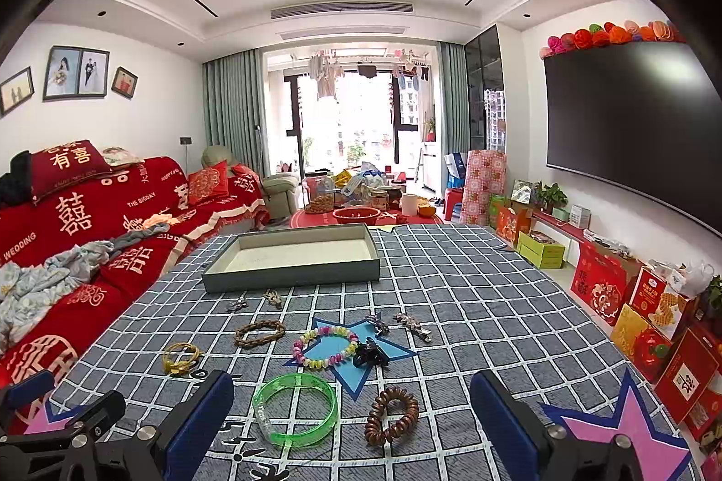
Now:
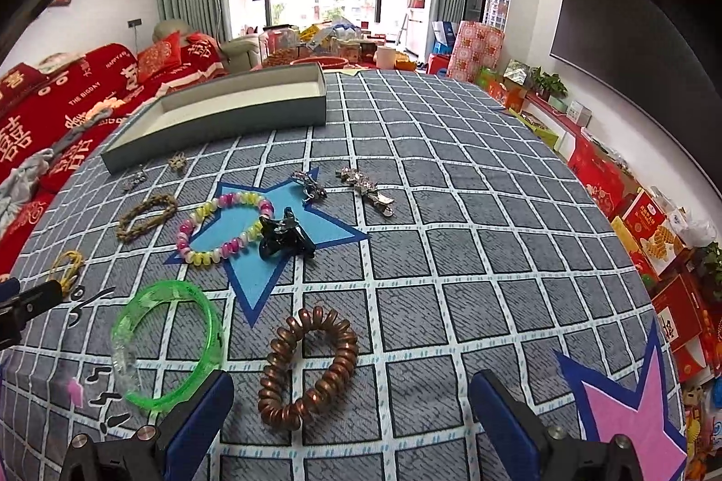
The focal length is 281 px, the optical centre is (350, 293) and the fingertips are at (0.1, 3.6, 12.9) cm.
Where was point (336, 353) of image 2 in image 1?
[407, 410]
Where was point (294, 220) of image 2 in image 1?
[375, 344]
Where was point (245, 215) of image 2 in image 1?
[338, 340]
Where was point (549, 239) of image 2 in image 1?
[533, 340]
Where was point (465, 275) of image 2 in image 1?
[476, 369]
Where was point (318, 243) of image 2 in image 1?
[389, 358]
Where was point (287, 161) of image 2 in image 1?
[359, 307]
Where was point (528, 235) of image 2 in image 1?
[518, 340]
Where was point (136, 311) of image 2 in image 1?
[269, 390]
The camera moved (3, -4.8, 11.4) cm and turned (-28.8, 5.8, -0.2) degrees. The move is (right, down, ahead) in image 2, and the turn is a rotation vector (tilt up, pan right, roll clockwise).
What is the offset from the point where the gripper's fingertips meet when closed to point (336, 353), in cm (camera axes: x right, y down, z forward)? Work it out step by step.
Match in image 1: (407, 410)
Lens distortion: too large to triangulate
Depth ≈ 12.6 cm
Right of the camera = (x - centre x) * depth / focal length = (336 - 350) * 12.6 / 281 = -0.6 cm
Down from the camera = (y - centre y) * depth / focal length = (353 - 293) * 12.6 / 281 = 2.7 cm
From the fingertips = (right, down, depth) - fingertips = (-0.6, 2.7, 12.6) - (0.1, 3.6, 12.9) = (-0.7, -0.9, -0.3) cm
Between the fingers? yes
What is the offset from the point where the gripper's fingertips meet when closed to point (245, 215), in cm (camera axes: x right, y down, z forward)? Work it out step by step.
Match in image 1: (338, 340)
Lens distortion: too large to triangulate
Depth ≈ 18.6 cm
Right of the camera ≈ -7.5 cm
Down from the camera ≈ -5.6 cm
From the fingertips = (right, down, depth) - fingertips = (-7.5, -5.6, 18.6) - (0.1, 3.6, 12.9) = (-7.6, -9.2, 5.7) cm
Between the fingers? no
